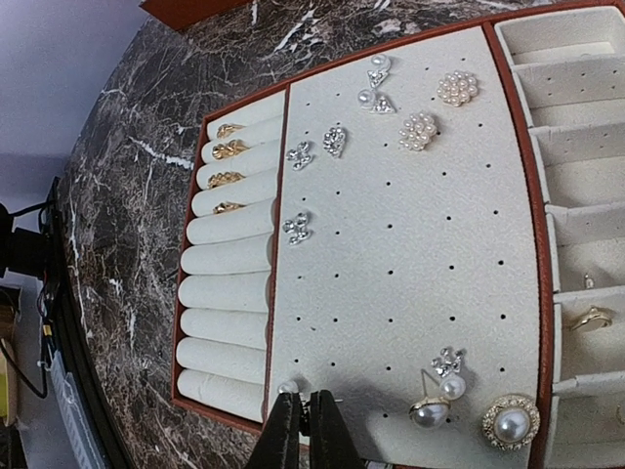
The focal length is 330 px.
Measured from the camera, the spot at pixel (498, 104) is 8.8 cm away.
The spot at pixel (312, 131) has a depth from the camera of 12.9 cm.
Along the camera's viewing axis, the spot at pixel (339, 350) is 10.1 cm out.
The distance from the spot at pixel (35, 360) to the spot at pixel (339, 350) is 54.0 cm.
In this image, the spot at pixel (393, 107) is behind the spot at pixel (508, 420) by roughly 4.6 cm.
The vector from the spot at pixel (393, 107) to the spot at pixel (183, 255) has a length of 11.6 cm.
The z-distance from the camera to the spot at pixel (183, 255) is 15.7 cm.
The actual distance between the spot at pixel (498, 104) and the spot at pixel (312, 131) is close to 7.1 cm.
